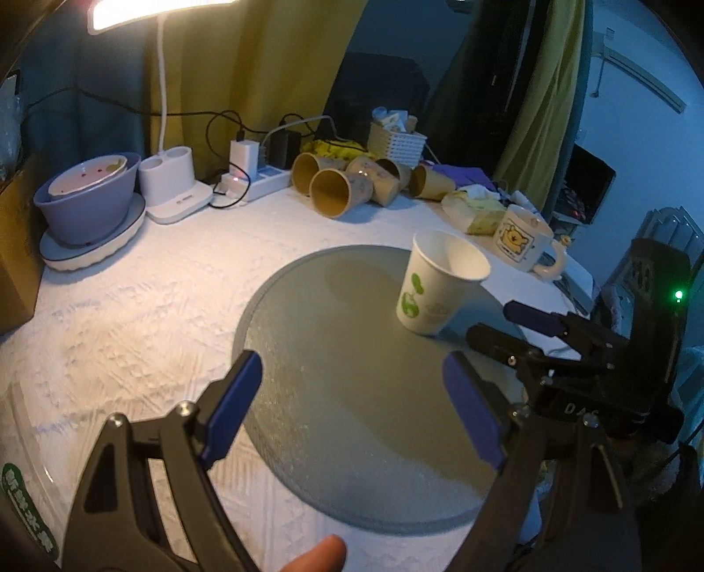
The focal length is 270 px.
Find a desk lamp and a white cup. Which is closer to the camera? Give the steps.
Desk lamp: at (172, 191), depth ~ 31.1 cm
White cup: at (423, 292), depth ~ 21.6 cm
Depths: 21.6 < 31.1
Answer: white cup
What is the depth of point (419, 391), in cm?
20.2
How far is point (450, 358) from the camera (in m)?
0.108
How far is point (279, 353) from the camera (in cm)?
20.3
